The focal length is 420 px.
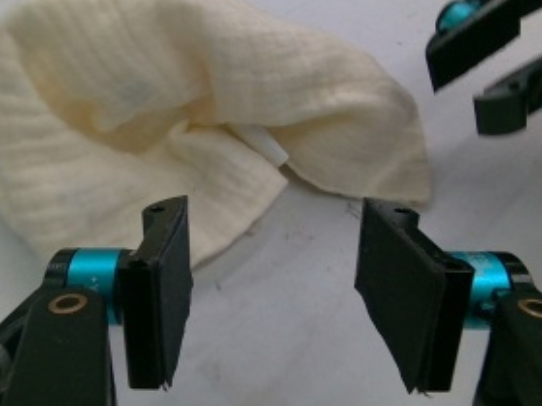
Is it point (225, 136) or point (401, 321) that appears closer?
point (401, 321)

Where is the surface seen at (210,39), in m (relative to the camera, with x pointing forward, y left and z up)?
(0.153, 0.022, 0.060)

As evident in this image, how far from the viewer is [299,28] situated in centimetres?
17.2

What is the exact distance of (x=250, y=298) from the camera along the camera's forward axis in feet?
0.53

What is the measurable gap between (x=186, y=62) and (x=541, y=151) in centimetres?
20.5

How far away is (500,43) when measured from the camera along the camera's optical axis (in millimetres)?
185

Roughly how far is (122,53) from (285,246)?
99mm

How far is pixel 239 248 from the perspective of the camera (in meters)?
0.17

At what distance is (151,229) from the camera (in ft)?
0.28

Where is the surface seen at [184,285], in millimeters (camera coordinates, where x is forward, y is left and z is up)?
(91, 19, -18)

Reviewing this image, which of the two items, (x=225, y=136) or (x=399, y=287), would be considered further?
(x=225, y=136)

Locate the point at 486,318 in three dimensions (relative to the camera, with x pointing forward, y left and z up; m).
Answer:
(0.080, -0.039, -0.021)

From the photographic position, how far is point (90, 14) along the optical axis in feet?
0.46

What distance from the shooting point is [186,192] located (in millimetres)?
171

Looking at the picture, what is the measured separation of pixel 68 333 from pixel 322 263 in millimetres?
129

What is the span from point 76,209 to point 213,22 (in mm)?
84

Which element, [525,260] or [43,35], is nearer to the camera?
[43,35]

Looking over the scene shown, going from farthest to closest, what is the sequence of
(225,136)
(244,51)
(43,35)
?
(225,136)
(244,51)
(43,35)

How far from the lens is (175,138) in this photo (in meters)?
0.17

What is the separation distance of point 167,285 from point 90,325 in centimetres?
1.9

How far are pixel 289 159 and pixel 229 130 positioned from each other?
0.104 feet

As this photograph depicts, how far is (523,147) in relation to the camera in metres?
0.25

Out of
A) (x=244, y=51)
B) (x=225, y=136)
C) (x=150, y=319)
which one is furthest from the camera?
(x=225, y=136)
